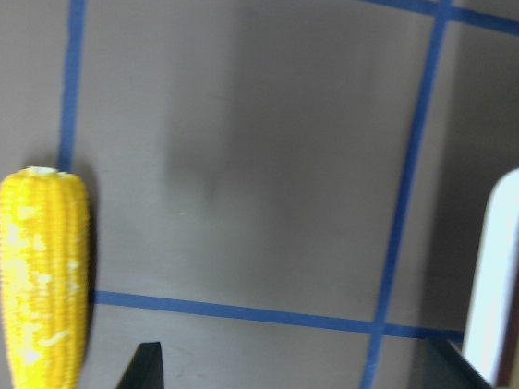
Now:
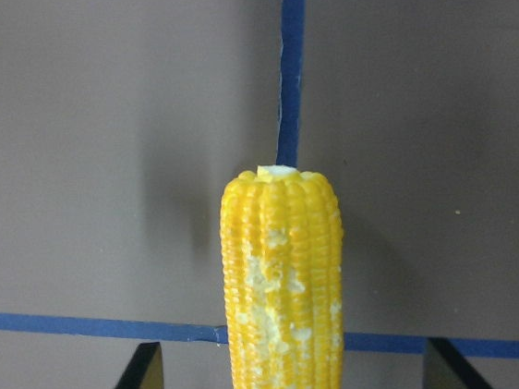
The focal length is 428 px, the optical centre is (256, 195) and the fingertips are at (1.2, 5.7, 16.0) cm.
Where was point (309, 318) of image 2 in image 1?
[49, 268]
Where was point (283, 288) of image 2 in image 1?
[31, 247]
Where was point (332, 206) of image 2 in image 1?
[74, 197]
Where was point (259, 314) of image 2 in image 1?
[14, 263]
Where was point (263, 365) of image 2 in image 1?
[16, 299]
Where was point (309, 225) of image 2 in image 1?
[51, 207]
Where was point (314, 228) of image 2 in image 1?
[55, 209]
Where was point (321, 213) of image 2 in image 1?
[61, 200]
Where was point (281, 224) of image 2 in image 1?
[30, 204]
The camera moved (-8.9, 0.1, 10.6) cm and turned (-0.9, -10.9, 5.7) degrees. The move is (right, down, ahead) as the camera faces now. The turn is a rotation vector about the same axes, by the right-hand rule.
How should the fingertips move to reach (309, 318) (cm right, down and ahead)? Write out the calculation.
Same point in image 1: (49, 268)
Lens distortion: small
Without the rotation = (49, 268) rotated by (0.9, 10.9, -5.7) degrees = (149, 271)
Disparity in x = 149 − 309 = -160 px
Pixels from centre = 149 − 256 = -107 px
Depth = (focal length × move right − pixels from centre × move ahead) ÷ disparity = (428 × (-8.9) − (-107) × 10.6) ÷ (-160) = (-3809.2 − (-1134.2)) ÷ (-160) = -2675 ÷ (-160) = 16.7 cm
Right of the camera = (x − centre x) × depth ÷ focal length = (309 − 256) × 16.7 ÷ 428 = 2.1 cm
Down from the camera = (y − centre y) × depth ÷ focal length = (318 − 195) × 16.7 ÷ 428 = 4.8 cm
Offset = (right, down, depth) − fingertips = (2.1, 4.8, 16.7) − (1.2, 5.7, 16.0) = (0.9, -0.9, 0.7) cm
Between the fingers? maybe
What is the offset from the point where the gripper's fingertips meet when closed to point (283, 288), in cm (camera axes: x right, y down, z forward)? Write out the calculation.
Same point in image 1: (31, 247)
Lens distortion: small
Without the rotation = (31, 247) rotated by (0.9, 10.9, -5.7) degrees = (132, 253)
Disparity in x = 132 − 283 = -151 px
Pixels from centre = 132 − 256 = -124 px
Depth = (focal length × move right − pixels from centre × move ahead) ÷ disparity = (428 × (-8.9) − (-124) × 10.6) ÷ (-151) = (-3809.2 − (-1314.4)) ÷ (-151) = -2494.8 ÷ (-151) = 16.5 cm
Right of the camera = (x − centre x) × depth ÷ focal length = (283 − 256) × 16.5 ÷ 428 = 1.0 cm
Down from the camera = (y − centre y) × depth ÷ focal length = (288 − 195) × 16.5 ÷ 428 = 3.6 cm
Offset = (right, down, depth) − fingertips = (1.0, 3.6, 16.5) − (1.2, 5.7, 16.0) = (-0.2, -2.1, 0.5) cm
Between the fingers? no
